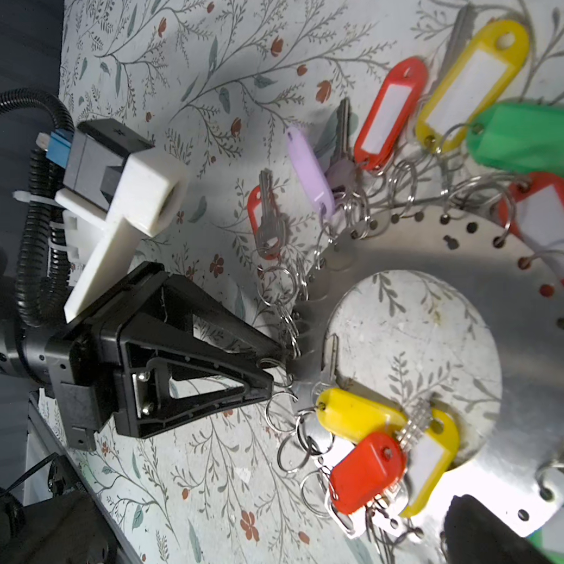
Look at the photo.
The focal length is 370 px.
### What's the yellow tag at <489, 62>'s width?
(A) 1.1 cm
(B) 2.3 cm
B

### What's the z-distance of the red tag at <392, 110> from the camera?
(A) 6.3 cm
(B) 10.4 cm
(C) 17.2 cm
C

